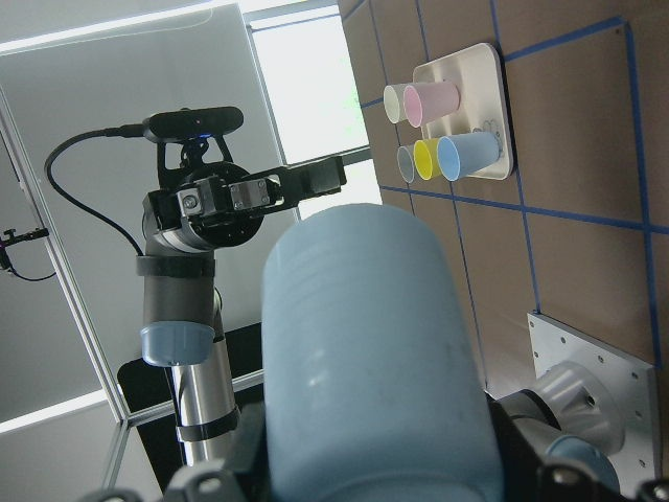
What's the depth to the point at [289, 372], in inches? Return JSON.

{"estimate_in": 4.6}

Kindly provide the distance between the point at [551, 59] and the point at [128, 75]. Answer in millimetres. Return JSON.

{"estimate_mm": 2193}

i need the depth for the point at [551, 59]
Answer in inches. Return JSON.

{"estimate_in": 25.3}

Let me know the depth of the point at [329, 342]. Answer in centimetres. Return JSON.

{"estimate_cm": 11.3}

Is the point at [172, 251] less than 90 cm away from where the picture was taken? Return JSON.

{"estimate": true}

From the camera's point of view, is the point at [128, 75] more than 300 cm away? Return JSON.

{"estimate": false}

